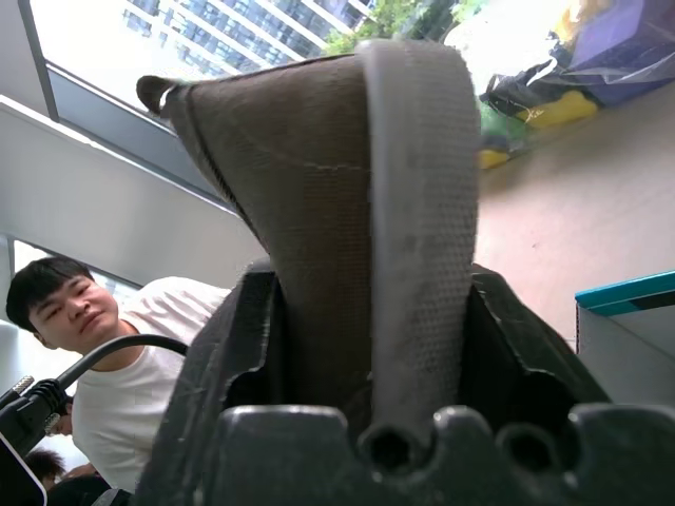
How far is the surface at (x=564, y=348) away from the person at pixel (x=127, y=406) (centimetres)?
96.7 cm

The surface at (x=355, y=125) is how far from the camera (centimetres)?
6.7 cm

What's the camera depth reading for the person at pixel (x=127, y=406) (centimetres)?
85.6 cm

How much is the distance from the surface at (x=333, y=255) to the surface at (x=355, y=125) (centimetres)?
2.2 cm

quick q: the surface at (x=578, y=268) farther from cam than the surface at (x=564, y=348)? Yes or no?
Yes

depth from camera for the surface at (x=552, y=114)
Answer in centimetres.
35.8 cm

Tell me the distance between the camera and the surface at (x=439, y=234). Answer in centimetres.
6.8 cm

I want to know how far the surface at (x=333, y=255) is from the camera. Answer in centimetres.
7.1 cm

